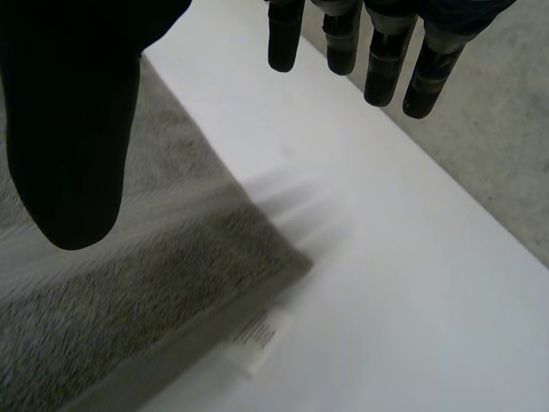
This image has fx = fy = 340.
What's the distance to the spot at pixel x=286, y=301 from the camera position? 8.9 inches.
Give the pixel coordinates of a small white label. x=253, y=337
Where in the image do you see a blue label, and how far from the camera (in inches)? No blue label visible.
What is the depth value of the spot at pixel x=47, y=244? 6.6 inches.
